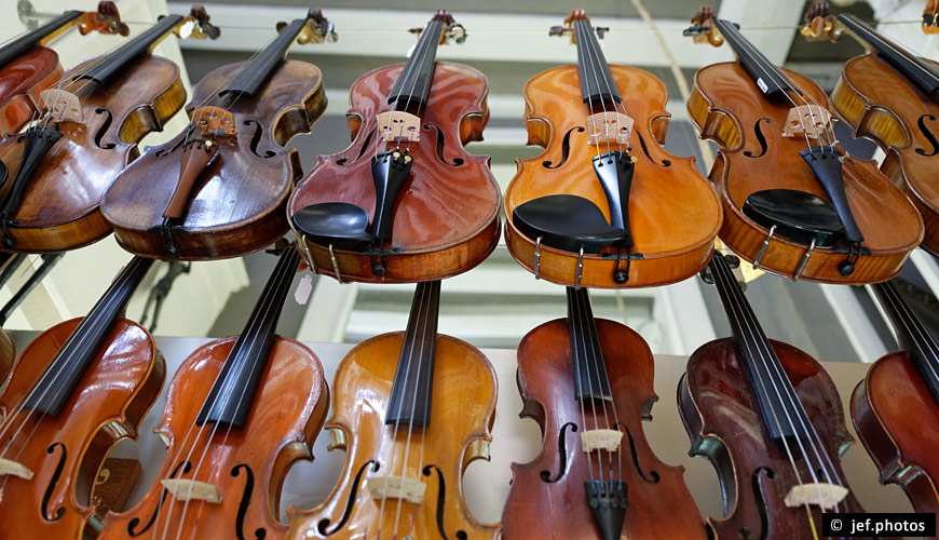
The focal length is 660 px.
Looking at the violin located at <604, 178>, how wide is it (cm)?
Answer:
20.3 cm.
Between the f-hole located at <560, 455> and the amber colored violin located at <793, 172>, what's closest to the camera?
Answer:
The f-hole.
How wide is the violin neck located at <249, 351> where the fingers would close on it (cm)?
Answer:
3.7 cm.
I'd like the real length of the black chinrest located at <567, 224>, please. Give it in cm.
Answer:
11.2 cm.
